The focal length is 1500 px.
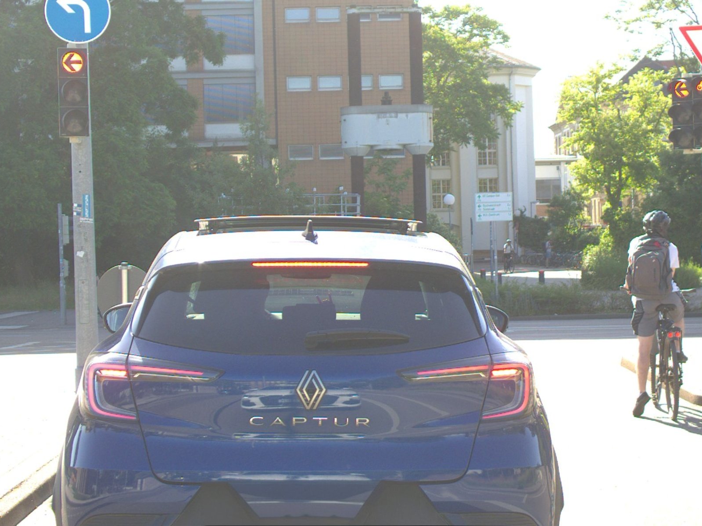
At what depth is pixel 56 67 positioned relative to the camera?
170 feet

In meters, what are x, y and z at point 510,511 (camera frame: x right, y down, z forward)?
(0.52, 0.80, 4.89)

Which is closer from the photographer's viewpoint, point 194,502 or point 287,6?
point 194,502

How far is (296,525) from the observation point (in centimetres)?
480

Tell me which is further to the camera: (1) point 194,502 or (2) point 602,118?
(2) point 602,118

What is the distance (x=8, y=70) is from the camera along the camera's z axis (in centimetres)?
5064

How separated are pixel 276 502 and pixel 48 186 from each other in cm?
4707

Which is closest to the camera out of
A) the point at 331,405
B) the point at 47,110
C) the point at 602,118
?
the point at 331,405

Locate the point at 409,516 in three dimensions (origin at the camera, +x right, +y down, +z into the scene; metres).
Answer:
(0.19, 0.82, 4.90)

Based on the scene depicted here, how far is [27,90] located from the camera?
50969 millimetres

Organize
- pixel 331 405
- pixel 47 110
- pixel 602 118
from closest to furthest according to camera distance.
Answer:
pixel 331 405, pixel 47 110, pixel 602 118

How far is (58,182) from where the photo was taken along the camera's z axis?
171 feet

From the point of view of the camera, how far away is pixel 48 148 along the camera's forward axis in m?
51.7

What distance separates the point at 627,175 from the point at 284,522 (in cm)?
7336

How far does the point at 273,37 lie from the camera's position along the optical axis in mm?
79371

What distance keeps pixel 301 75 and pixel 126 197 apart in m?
25.1

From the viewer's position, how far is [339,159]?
261ft

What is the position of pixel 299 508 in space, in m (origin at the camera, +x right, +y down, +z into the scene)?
(-0.17, 0.81, 4.98)

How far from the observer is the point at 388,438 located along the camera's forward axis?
4839 mm

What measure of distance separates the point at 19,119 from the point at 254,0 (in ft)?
95.2

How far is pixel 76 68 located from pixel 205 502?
1924 inches

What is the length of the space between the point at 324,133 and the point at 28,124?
1119 inches
